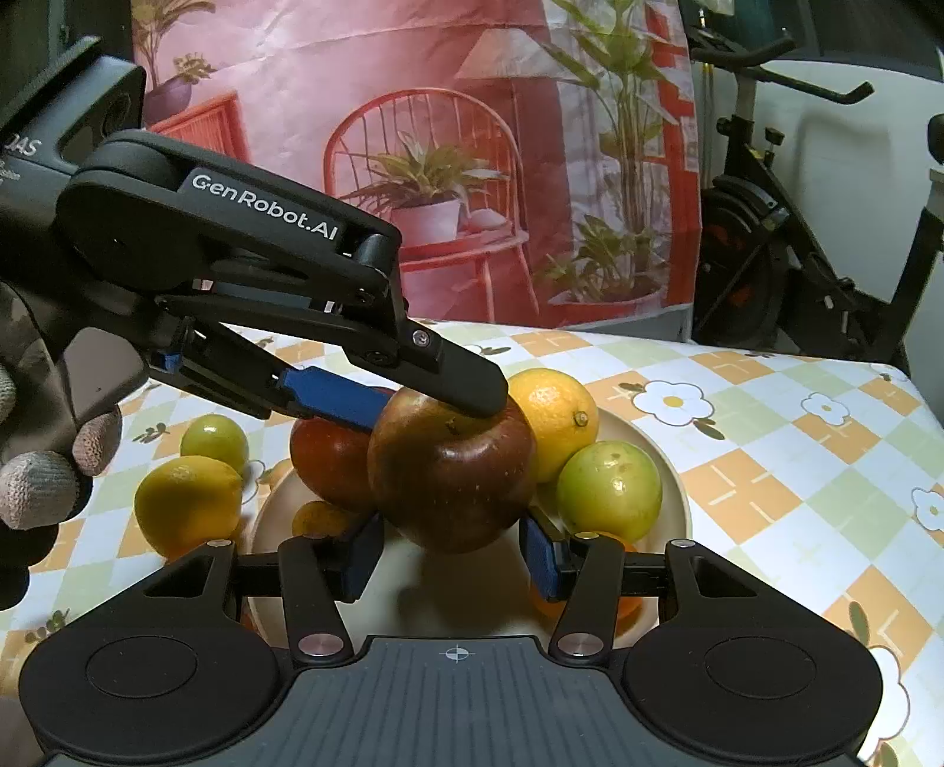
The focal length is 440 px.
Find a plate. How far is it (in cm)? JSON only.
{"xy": [418, 592], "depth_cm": 17.6}
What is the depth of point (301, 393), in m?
0.164
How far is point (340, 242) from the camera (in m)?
0.085
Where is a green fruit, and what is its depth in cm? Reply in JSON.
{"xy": [611, 485], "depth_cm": 15.6}
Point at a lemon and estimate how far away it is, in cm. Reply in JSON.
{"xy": [555, 403], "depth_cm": 18.4}
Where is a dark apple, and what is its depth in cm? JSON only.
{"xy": [450, 478], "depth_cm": 12.3}
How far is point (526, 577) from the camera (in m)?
0.174
